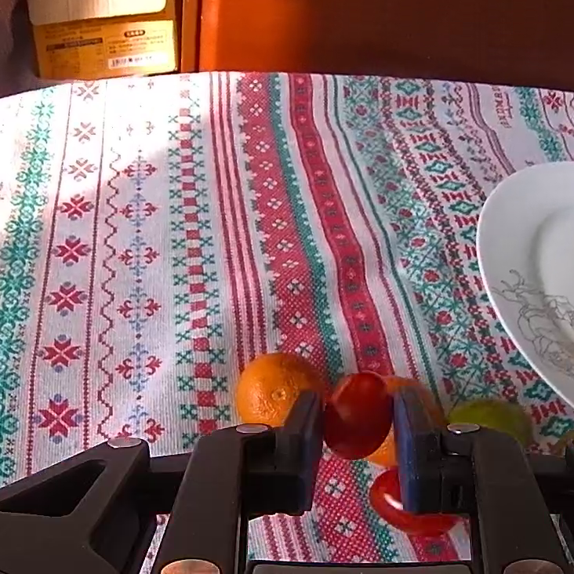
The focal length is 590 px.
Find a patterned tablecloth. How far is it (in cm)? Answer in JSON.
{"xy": [112, 270], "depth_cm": 24.1}
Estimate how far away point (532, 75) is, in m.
0.406
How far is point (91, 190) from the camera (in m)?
0.271
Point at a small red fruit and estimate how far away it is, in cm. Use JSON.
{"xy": [357, 415], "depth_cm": 14.8}
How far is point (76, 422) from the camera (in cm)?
18.9
